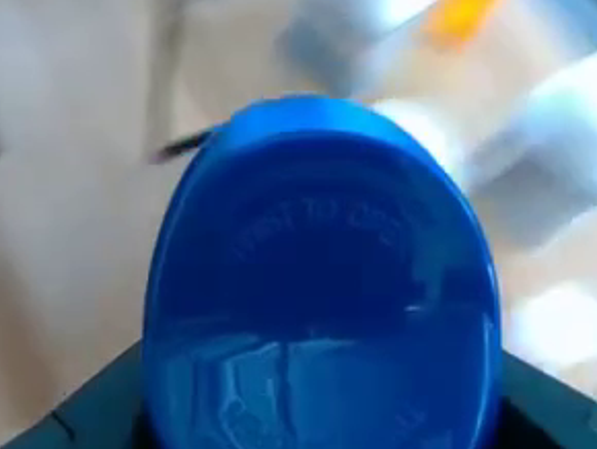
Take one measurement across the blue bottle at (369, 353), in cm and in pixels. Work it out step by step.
Physical size ≈ 4.0 cm
Endpoints: (143, 353), (499, 353)
Size in pixels = 499 - 143 = 356 px
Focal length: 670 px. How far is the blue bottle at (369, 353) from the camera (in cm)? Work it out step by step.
Depth = focal length · physical size / size in pixels = 670 · 4.0 / 356 = 7.5 cm
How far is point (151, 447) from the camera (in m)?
0.078
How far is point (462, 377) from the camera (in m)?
0.074
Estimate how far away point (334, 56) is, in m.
0.299
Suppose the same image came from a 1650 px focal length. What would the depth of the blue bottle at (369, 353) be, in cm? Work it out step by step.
Depth = focal length · physical size / size in pixels = 1650 · 4.0 / 356 = 18.5 cm
